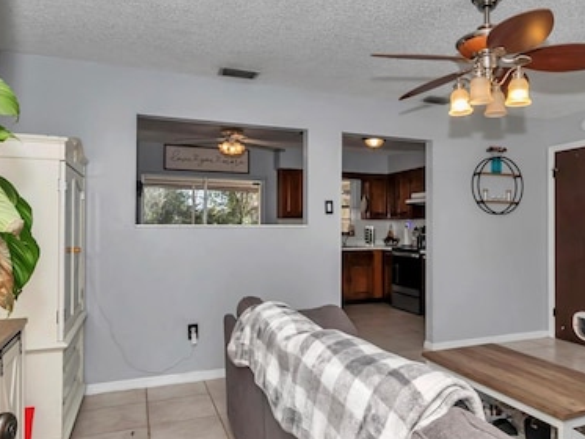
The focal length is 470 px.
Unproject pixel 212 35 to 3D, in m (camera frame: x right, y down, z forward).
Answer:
(-0.49, -1.17, 3.06)

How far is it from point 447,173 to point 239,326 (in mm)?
3138

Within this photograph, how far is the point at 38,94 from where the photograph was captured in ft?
11.7

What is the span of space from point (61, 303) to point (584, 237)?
454cm

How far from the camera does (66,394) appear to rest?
2.83 m

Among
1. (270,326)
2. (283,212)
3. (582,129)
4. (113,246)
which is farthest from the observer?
(283,212)

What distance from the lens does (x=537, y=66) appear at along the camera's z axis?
2.24 meters

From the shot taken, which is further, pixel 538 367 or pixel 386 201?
pixel 386 201

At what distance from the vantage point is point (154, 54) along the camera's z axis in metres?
3.44

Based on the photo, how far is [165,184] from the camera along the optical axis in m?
7.04

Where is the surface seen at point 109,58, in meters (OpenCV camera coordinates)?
(-1.30, -1.16, 3.57)

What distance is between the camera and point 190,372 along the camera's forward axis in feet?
12.7

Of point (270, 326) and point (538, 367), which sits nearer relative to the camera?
point (270, 326)

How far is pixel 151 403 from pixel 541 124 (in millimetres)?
4603

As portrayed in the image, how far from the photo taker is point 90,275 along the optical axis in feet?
12.0

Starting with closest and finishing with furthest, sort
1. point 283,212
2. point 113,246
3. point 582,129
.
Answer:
point 113,246 < point 582,129 < point 283,212

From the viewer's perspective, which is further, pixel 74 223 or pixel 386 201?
pixel 386 201

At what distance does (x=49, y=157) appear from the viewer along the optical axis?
8.41ft

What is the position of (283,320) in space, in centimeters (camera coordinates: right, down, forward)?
(-3, 40, 191)

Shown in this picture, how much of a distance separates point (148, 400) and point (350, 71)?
2.83 meters

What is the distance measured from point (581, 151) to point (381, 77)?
2.38m

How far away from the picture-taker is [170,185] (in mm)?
7080

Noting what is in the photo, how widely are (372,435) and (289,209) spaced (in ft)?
19.7
